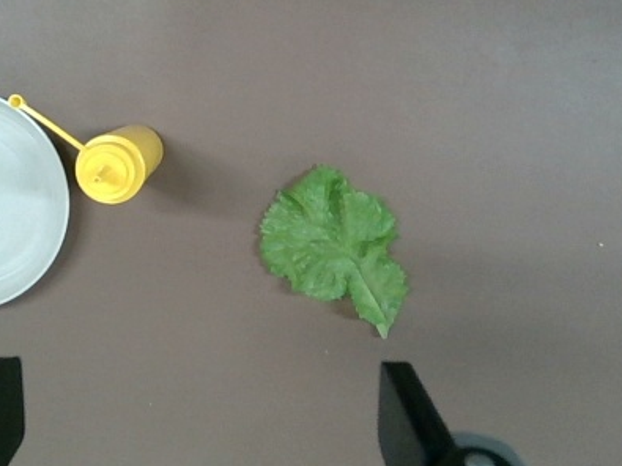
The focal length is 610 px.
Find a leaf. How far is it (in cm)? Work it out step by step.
Position in the image: (328, 233)
Endpoints: (271, 206), (404, 277)
Size in the image = sqrt((404 - 271)^2 + (277 - 206)^2) = 151 px
True size: about 14.2 cm
Distance = focal length * true size / size in the image = 610 * 14.2 / 151 = 57.4 cm
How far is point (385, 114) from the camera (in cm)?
56.2
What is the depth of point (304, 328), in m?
0.578
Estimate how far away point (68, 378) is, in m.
0.574
